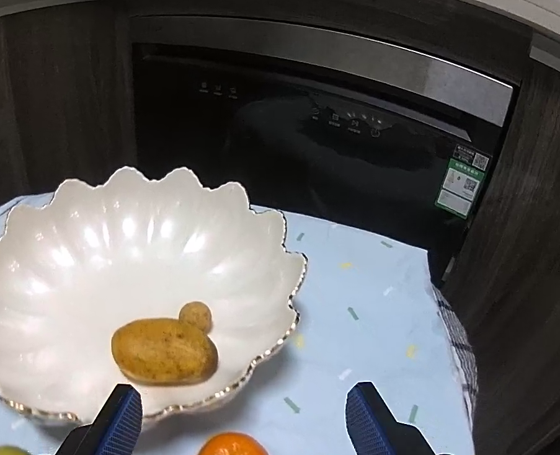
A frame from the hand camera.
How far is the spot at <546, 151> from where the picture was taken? It's 34.4 cm away.
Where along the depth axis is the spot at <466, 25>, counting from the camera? It's roughly 33.6 cm from the lens.
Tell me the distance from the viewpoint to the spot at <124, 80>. Estimated at 62.9 cm.
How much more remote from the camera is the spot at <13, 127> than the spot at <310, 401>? 23.2 cm more distance.
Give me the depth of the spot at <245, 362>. Around 24.3 cm.
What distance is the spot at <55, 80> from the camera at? I'd estimate 52.5 cm.
